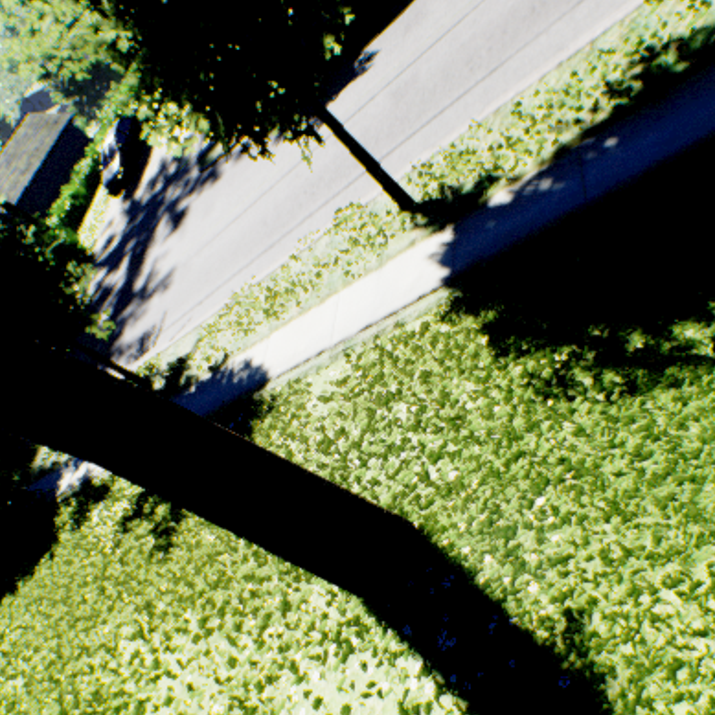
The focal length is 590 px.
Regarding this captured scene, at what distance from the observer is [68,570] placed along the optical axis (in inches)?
438

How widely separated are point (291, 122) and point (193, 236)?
1060 cm

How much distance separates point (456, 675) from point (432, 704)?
0.28m

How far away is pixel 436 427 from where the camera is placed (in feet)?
20.1

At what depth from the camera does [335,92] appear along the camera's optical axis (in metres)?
15.8

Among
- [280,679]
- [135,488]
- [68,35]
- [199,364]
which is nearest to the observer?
[280,679]

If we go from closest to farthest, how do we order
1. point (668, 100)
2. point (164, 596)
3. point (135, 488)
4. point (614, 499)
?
point (614, 499) < point (668, 100) < point (164, 596) < point (135, 488)

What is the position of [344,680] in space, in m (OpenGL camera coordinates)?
(-0.11, -2.79, -4.71)

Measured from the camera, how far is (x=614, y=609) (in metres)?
3.58

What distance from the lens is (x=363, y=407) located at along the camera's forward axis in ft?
24.1

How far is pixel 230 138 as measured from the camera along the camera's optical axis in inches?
327

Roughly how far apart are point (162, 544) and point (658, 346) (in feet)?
24.6

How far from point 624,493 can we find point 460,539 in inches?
56.3

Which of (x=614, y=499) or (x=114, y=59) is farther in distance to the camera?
(x=114, y=59)

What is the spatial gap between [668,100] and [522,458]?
4373 millimetres

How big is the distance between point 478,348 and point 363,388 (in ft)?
5.92

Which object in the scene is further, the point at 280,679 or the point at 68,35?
the point at 68,35

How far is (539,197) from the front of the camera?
24.1 ft

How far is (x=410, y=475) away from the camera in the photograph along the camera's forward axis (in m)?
5.83

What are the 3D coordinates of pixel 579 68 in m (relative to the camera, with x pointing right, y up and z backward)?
(2.92, 3.68, -8.23)

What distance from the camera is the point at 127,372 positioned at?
1386 centimetres

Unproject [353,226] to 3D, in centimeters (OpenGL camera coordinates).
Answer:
(-4, 215, -1055)
